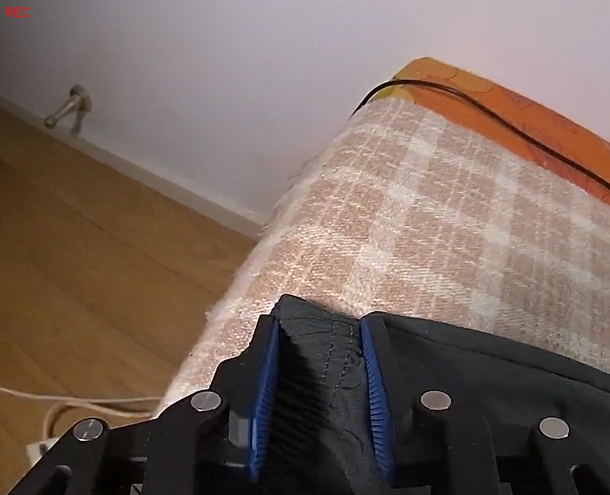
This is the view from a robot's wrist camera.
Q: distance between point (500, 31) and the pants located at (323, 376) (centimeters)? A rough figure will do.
22 cm
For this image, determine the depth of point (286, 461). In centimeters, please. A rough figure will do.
10 cm
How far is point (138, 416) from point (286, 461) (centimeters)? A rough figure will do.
37 cm
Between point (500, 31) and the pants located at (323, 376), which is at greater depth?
point (500, 31)
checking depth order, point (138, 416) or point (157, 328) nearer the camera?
point (138, 416)
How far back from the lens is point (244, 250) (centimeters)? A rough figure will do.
52 cm
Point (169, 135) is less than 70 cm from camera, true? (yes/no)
yes
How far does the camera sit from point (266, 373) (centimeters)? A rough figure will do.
9 cm
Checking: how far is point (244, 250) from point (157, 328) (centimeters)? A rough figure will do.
16 cm
